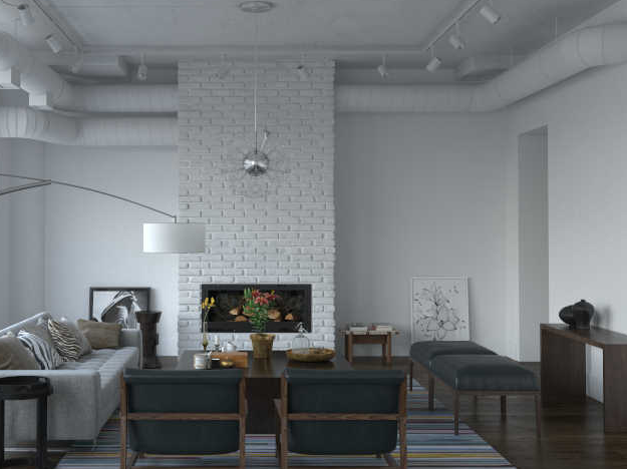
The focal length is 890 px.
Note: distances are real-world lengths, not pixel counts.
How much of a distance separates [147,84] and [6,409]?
4945 millimetres

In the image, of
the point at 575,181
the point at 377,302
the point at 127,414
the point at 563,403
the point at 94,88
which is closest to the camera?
the point at 127,414

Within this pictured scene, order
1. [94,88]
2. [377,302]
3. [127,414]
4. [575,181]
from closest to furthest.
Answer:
1. [127,414]
2. [575,181]
3. [94,88]
4. [377,302]

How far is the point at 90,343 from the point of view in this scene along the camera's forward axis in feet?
24.5

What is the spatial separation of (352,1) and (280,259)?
10.6 feet

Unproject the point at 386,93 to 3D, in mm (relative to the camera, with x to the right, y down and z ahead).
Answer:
(779, -1512, 9600)

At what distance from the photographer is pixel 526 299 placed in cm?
982

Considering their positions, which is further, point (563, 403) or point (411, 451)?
point (563, 403)

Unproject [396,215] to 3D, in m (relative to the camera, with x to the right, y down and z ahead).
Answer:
(0.93, -0.21, 10.10)

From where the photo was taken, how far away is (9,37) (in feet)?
22.3

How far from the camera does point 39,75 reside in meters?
7.66

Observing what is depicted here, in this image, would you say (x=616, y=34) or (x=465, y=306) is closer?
(x=616, y=34)

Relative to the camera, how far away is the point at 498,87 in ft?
29.3

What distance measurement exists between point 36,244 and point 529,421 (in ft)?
18.3

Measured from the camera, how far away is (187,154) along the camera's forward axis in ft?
30.6

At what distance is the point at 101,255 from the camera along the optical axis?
984cm

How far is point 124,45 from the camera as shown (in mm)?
8547

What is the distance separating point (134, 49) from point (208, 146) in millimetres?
1290

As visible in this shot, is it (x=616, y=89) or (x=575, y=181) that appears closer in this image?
(x=616, y=89)

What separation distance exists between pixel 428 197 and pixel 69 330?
472 cm

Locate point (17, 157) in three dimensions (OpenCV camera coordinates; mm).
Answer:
(-3235, -838, 9484)

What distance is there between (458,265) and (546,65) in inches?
123

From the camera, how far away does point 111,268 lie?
9846 millimetres
